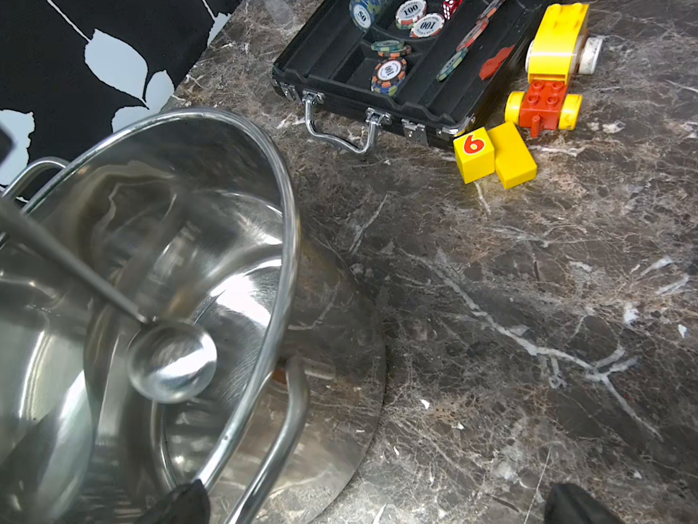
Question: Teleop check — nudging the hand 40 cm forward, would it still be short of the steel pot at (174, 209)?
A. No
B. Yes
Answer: A

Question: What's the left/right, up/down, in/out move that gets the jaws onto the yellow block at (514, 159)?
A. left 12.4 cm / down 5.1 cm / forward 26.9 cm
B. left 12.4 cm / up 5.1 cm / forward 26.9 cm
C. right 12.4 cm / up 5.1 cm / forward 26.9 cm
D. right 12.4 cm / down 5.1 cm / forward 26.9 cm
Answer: C

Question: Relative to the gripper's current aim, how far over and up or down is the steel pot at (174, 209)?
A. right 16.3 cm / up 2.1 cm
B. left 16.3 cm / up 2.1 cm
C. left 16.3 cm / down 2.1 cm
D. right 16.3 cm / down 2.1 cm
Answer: B

